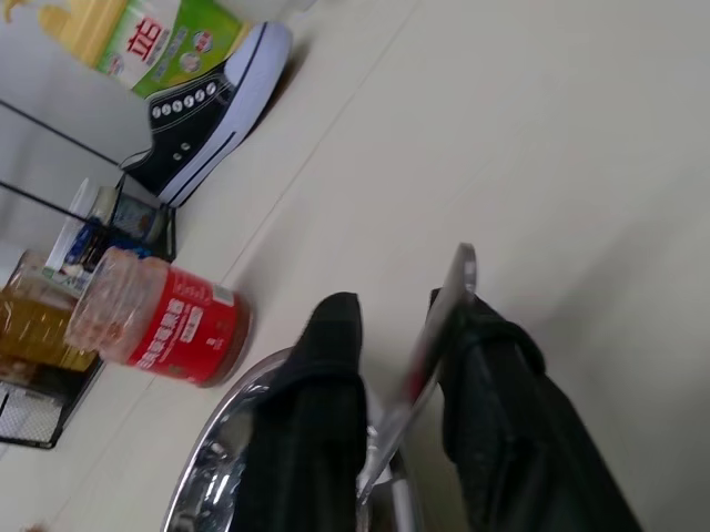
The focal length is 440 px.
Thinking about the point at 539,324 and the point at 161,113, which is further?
the point at 161,113

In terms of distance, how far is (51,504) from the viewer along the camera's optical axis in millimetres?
445

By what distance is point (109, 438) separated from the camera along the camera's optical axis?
1.280ft

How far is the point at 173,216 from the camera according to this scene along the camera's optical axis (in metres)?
0.57

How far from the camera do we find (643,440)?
8.9 centimetres

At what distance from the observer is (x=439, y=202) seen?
171mm

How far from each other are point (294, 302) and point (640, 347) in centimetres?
16.1

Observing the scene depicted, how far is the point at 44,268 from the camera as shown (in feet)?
1.71

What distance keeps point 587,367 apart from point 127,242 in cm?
49.2

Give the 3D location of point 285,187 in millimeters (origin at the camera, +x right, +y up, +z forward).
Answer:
(-46, 56, 312)

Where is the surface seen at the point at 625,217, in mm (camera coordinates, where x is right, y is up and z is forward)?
(71, 12, 112)

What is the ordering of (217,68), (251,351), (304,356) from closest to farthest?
(304,356)
(251,351)
(217,68)

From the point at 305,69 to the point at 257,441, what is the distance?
1.319 feet

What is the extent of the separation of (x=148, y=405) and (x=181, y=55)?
15.70 inches

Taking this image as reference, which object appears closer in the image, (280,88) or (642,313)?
(642,313)

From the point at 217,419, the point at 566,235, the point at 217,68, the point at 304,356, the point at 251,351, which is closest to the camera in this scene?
the point at 304,356

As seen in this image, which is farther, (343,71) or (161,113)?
(161,113)

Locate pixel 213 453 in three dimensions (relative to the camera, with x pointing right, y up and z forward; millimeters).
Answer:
(-58, -80, 184)

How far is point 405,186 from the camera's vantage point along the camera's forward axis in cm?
19.5

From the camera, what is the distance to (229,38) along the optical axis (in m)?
0.52

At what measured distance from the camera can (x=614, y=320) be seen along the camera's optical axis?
103 millimetres

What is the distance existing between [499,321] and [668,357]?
0.05m
